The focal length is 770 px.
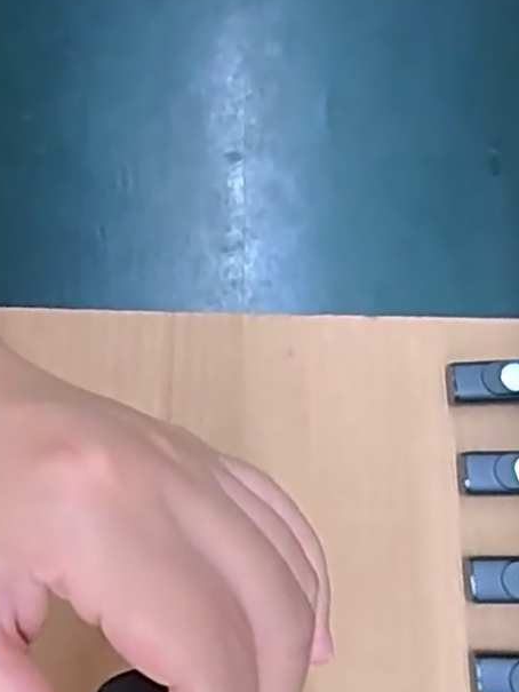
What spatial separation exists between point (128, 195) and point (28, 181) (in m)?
0.042

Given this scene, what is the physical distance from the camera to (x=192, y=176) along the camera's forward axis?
1.020 feet

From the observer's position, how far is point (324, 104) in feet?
1.047

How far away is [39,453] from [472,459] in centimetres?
17.6

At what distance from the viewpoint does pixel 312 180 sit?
0.314 m

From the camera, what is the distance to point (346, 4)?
325mm

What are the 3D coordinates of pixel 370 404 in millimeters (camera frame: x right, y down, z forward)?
(42, 22, 295)

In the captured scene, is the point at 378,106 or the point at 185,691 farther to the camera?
the point at 378,106

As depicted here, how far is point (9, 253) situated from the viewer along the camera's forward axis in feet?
0.984

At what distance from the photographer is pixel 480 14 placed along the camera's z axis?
0.322m

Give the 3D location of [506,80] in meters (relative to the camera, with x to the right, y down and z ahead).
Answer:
(0.103, -0.111, 0.318)

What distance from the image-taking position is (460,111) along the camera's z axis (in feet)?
1.043

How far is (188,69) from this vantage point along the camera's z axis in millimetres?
318

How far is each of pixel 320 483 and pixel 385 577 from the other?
3.9 cm

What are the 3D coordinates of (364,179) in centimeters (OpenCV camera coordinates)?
(4.3, -6.9, 31.5)

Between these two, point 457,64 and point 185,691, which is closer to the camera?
point 185,691

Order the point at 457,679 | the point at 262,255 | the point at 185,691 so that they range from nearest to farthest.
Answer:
the point at 185,691 < the point at 457,679 < the point at 262,255

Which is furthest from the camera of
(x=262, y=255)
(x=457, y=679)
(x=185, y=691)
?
(x=262, y=255)

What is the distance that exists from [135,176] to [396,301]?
116mm

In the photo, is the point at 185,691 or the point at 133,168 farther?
the point at 133,168

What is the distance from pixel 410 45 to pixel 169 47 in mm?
102

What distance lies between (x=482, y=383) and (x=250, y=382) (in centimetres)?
8.5

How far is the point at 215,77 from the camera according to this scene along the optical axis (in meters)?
0.317
